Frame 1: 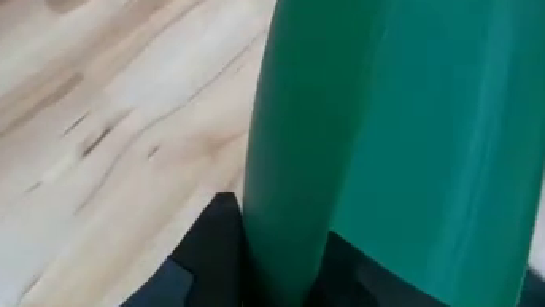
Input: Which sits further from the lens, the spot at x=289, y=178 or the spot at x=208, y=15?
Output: spot at x=208, y=15
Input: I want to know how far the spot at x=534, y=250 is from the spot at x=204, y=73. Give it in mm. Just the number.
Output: 359
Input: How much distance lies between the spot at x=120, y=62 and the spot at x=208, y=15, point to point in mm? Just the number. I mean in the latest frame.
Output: 106
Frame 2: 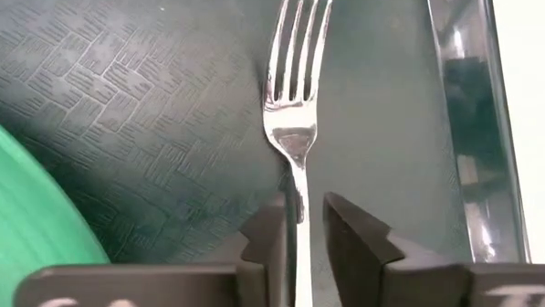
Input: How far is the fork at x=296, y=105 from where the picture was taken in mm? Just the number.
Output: 132
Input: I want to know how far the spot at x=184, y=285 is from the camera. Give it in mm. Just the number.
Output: 35
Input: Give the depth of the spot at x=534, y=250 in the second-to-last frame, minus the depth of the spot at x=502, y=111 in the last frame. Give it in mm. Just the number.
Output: 371
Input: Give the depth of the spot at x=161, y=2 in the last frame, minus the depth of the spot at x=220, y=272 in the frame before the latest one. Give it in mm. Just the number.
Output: 49
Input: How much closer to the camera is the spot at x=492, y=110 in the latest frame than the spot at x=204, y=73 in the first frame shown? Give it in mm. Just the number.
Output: 276
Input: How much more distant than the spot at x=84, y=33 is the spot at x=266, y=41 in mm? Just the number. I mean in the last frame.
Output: 24
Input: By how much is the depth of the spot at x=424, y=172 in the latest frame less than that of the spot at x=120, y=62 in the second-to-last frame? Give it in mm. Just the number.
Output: 241
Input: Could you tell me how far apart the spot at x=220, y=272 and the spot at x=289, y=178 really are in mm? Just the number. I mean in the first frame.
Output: 17
